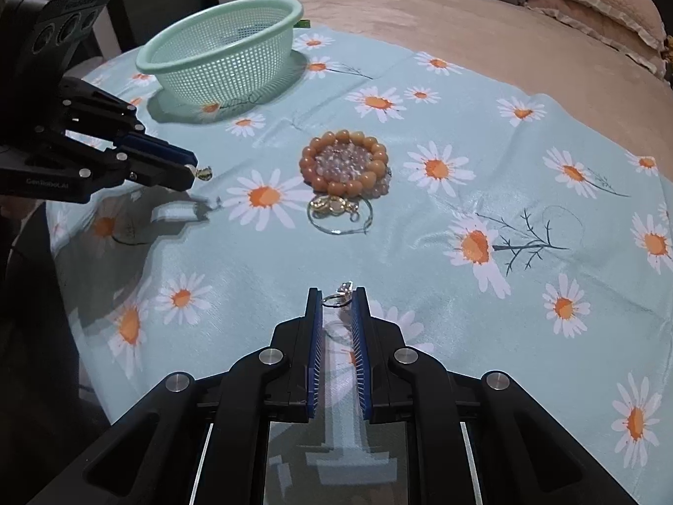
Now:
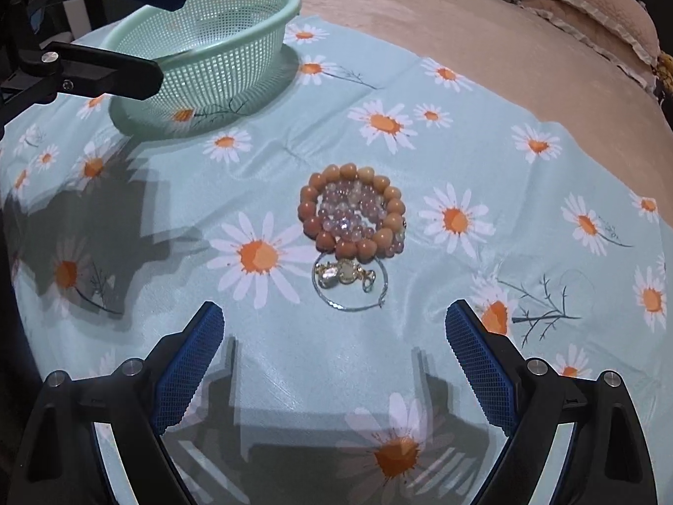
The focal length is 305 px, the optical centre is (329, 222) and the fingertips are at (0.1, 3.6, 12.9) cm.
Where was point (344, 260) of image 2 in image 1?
[335, 197]
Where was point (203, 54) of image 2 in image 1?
[221, 54]
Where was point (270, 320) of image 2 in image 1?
[268, 239]
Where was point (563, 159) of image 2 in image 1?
[546, 120]
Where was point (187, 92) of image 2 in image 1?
[211, 89]
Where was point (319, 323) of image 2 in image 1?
[310, 243]
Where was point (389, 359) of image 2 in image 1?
[370, 273]
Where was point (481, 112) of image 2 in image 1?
[468, 89]
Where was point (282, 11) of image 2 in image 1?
[286, 18]
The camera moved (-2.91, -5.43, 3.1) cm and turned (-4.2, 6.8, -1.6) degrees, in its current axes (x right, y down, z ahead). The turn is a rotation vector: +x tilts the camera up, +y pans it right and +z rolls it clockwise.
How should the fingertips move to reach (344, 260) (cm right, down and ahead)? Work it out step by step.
Same point in image 1: (335, 197)
Lens distortion: small
With the camera's turn undone = (335, 197) rotated by (4.2, -6.8, 1.6) degrees = (300, 174)
Disparity in y = 174 − 260 = -86 px
Pixels from centre = 174 − 222 = -48 px
Depth = (focal length × move down − pixels from centre × move ahead) ÷ disparity = (305 × (-5.43) − (-48) × 3.1) ÷ (-86) = (-1656.15 − (-148.8)) ÷ (-86) = -1507.35 ÷ (-86) = 17.5 cm
Right of the camera = (x − centre x) × depth ÷ focal length = (344 − 329) × 17.5 ÷ 305 = 0.9 cm
Down from the camera = (y − centre y) × depth ÷ focal length = (260 − 222) × 17.5 ÷ 305 = 2.2 cm
Offset = (right, down, depth) − fingertips = (0.9, 2.2, 17.5) − (0.1, 3.6, 12.9) = (0.8, -1.4, 4.6) cm
Between the fingers? no
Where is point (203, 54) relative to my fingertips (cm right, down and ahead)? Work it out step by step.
Same point in image 1: (221, 54)
Lens distortion: too large to triangulate
Depth by eye ≈ 17.8 cm
Right of the camera ≈ -9.0 cm
Down from the camera ≈ -11.9 cm
Offset = (right, down, depth) − fingertips = (-9.0, -11.9, 17.8) − (0.1, 3.6, 12.9) = (-9.1, -15.5, 4.9) cm
Between the fingers? no
